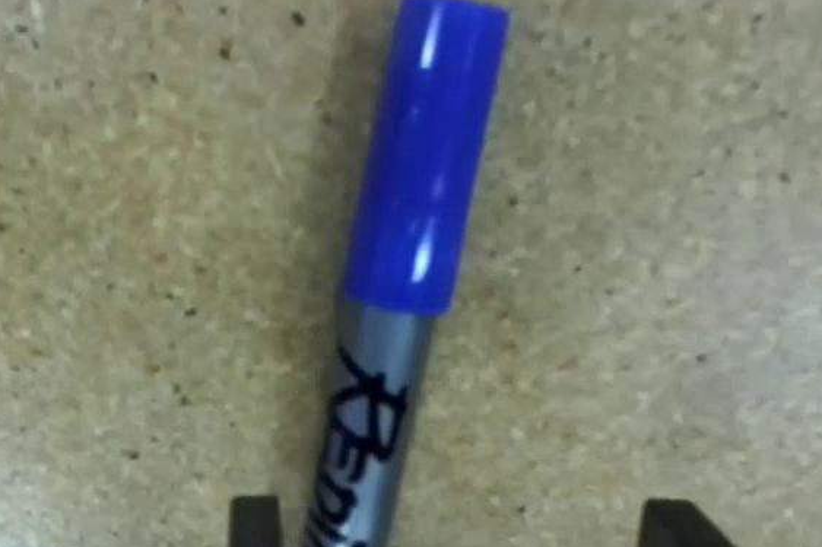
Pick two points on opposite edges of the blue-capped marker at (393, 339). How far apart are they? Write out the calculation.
Physical size ≈ 1.5 cm
Opposite edges: (337, 328), (428, 346)
Size in the image = √((428 - 337)² + (346 - 328)²) = 93 px
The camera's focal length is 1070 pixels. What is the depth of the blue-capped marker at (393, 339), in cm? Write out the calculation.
Depth = focal length · physical size / size in the image = 1070 · 1.5 / 93 = 17.3 cm
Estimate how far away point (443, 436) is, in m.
0.195
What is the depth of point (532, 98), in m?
0.176
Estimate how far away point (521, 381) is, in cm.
19.2
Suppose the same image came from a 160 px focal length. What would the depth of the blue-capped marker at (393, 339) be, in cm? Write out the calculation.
Depth = focal length · physical size / size in the image = 160 · 1.5 / 93 = 2.6 cm
